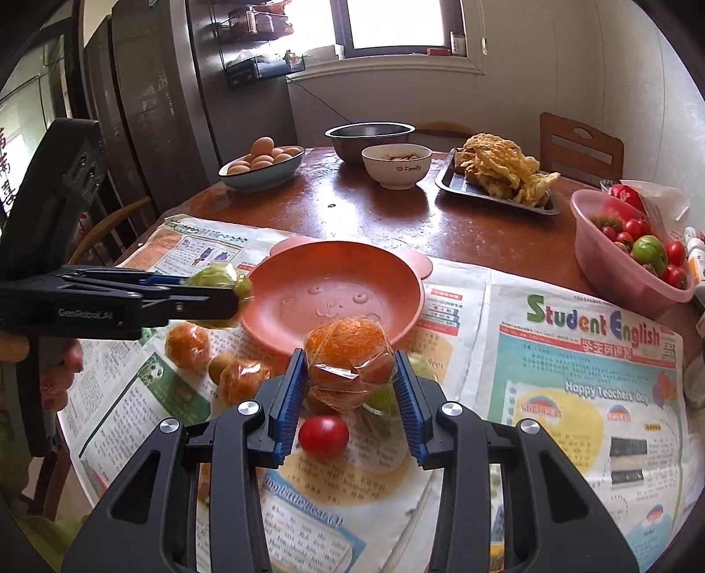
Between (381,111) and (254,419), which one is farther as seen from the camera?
(381,111)

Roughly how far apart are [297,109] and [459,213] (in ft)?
3.845

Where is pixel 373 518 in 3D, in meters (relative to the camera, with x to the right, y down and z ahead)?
(0.014, 0.130, 0.114)

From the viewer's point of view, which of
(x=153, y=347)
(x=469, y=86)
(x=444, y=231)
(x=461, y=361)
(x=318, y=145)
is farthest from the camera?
(x=318, y=145)

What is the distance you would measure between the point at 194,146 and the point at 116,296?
35.21 inches

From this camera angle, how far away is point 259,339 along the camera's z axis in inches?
7.38

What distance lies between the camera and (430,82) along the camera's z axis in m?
0.875

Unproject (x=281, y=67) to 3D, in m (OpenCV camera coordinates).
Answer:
(-0.263, -0.863, 0.755)

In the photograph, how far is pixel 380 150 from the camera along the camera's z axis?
432mm

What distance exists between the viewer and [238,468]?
51 mm

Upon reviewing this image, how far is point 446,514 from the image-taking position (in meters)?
0.041

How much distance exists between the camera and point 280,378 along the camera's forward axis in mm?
97

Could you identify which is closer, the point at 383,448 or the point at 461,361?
the point at 383,448

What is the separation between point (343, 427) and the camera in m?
0.144

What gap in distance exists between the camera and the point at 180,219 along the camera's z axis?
0.418m

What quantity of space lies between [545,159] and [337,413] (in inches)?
43.61

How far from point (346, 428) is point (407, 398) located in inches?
2.94

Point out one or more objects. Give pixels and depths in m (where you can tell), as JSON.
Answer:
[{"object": "green fruit", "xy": [216, 276], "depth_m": 0.157}, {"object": "pink basket", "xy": [617, 273]}]
